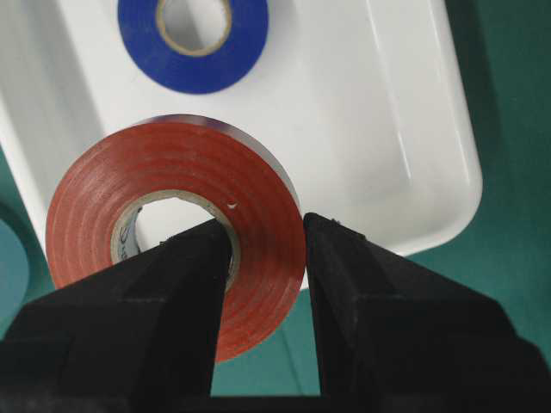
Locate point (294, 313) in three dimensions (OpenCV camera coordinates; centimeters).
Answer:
(1.4, 6.0, 33.5)

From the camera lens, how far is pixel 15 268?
0.968ft

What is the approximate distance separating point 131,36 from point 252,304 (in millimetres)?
177

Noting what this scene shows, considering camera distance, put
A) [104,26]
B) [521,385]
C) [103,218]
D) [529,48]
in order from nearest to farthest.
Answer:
[521,385] < [103,218] < [104,26] < [529,48]

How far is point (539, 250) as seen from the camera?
34.6 centimetres

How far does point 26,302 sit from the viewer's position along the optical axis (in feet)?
1.034

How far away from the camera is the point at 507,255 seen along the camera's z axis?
344 mm

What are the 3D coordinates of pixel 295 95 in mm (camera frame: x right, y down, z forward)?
(14, -66, 312)

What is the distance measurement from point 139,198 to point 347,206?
19.7 centimetres

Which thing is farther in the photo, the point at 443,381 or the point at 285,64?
the point at 285,64

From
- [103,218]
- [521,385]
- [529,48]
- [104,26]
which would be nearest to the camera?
[521,385]

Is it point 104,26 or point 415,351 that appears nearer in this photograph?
point 415,351

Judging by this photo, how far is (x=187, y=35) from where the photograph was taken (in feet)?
0.948

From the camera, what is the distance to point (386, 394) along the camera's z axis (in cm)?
7.7

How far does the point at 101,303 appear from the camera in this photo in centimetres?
9.0

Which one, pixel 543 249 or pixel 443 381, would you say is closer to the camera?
pixel 443 381

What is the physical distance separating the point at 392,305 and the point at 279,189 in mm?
63

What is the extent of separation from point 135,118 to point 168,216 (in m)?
0.057

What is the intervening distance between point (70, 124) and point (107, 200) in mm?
170

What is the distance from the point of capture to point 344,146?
0.320 metres

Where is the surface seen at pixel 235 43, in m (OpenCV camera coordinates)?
(-0.018, -0.087, 0.283)

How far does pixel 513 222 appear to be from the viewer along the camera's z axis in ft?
1.118

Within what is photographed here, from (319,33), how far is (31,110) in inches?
6.14
